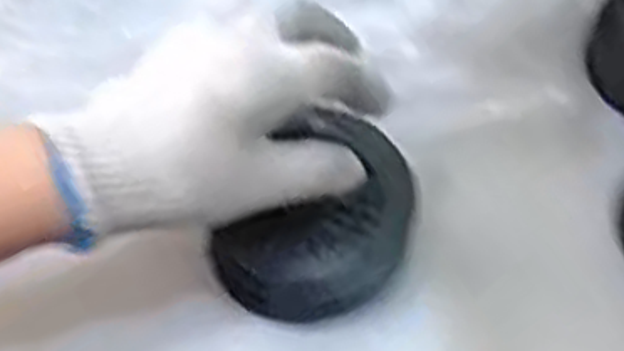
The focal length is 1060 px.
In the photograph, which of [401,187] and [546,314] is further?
[546,314]

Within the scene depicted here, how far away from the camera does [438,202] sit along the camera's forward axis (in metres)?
0.591

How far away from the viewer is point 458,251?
59.2 cm

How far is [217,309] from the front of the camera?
0.545 m

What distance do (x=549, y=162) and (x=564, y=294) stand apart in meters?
0.072

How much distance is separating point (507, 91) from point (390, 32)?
69mm

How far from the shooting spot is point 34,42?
1.782 ft

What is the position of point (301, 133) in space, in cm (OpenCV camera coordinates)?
(-0.5, -1.9, 49.0)

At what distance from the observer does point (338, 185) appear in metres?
0.510

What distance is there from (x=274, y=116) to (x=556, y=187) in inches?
7.62

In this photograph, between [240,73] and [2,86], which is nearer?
[240,73]

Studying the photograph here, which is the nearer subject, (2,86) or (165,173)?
(165,173)

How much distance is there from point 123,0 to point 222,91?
0.447 feet

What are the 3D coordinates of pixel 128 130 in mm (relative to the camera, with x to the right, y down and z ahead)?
(-77, -19, 442)

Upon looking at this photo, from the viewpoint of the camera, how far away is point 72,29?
553 millimetres

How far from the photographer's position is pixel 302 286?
0.532 meters

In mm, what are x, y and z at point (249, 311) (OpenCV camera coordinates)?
(-32, 69, 544)

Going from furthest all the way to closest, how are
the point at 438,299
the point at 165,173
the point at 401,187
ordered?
the point at 438,299 → the point at 401,187 → the point at 165,173

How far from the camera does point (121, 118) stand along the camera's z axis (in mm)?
445

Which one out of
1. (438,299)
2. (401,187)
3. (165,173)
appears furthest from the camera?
(438,299)

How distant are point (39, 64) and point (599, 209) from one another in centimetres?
31.2

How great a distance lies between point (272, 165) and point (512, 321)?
0.611ft

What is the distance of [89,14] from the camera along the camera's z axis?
1.827ft
